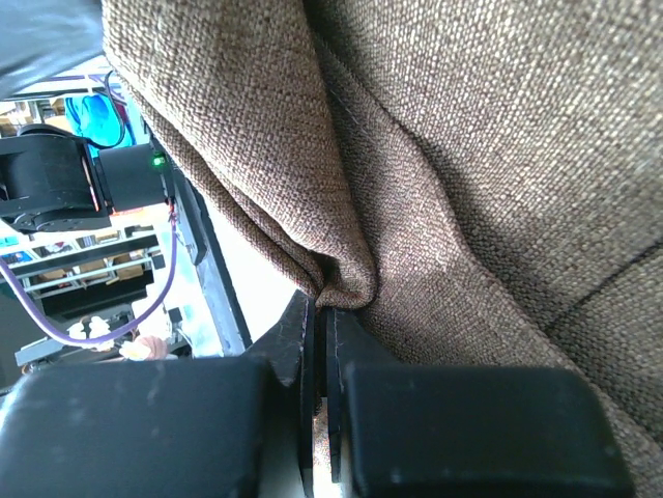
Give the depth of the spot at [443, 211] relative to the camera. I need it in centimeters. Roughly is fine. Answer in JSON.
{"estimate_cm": 9}
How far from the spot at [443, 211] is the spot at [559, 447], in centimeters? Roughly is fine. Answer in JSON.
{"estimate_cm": 6}
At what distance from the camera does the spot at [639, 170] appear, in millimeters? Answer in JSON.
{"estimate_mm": 58}
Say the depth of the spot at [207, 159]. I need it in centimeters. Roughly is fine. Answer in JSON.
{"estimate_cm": 10}
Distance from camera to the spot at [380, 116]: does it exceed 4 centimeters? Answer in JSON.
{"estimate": true}
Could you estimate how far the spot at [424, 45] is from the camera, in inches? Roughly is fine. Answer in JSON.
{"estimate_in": 3}
